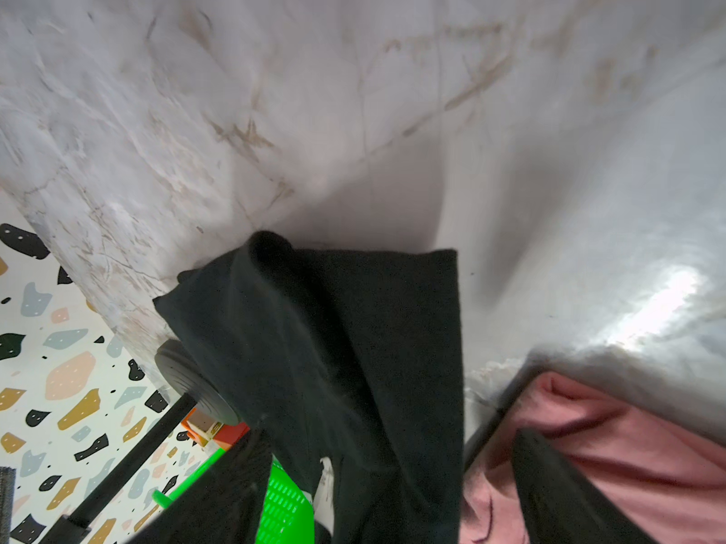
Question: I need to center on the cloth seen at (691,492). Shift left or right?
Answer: Right

